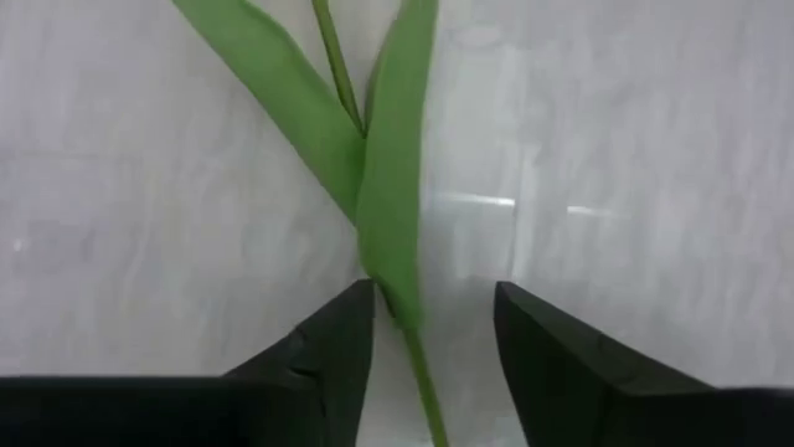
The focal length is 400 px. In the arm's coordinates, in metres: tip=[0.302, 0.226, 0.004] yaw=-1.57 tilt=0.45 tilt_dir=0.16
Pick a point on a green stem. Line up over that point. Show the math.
Green stem: at (423, 380)
Going straight down, the gripper lands at: (438, 293)
Error right in the image ≈ -0.004 m
Error up in the image ≈ -0.024 m
Image right, in the arm's axes = (cos(yaw), sin(yaw)) = (cos(-1.57), sin(-1.57)) = (0.001, -1.000)
Image up, in the arm's axes = (-sin(yaw), cos(yaw)) = (1.000, 0.001)
Move = error right × image right + error up × image up = -0.004 × (0.001, -1.000) + (-0.024) × (1.000, 0.001) = (-0.024, 0.004) m
Target = tip + move = (0.302, 0.226) + (-0.024, 0.004) = (0.278, 0.230) m
Distance to move = √((-0.024)² + 0.004²) = 0.024 m
Already lined up (within 0.02 m)? 0.024 ≥ 0.02, so no
